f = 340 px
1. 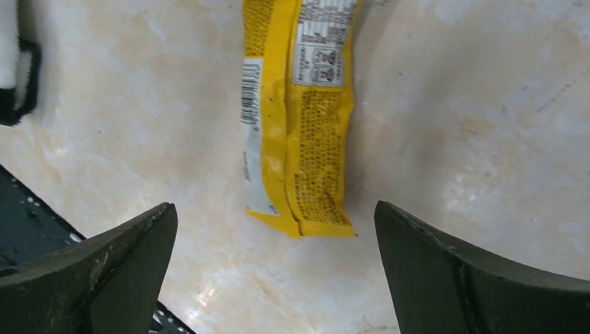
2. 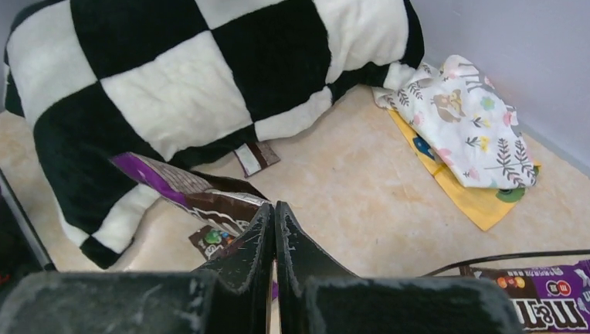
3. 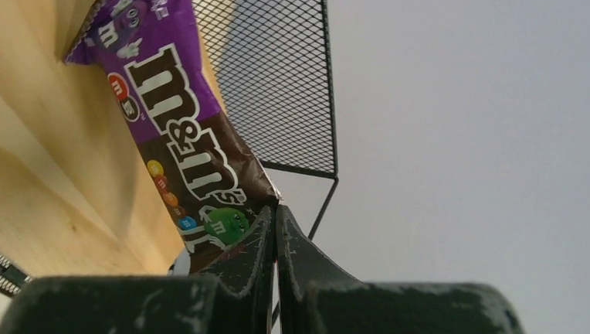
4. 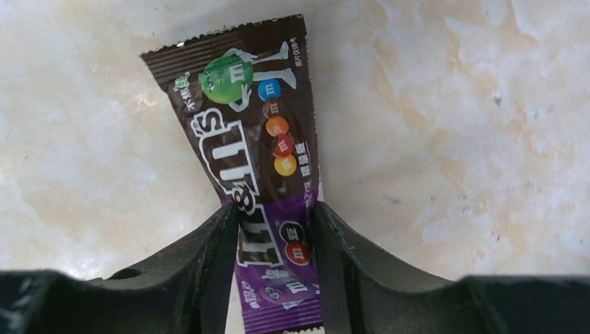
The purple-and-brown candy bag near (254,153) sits 13.2 centimeters from the camera.
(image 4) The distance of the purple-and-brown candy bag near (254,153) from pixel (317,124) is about 3.6 centimeters.
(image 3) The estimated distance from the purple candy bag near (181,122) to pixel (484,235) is 38.8 centimeters.
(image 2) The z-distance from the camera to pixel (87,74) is 38.9 centimeters.
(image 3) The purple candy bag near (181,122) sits 13.4 centimeters from the camera.
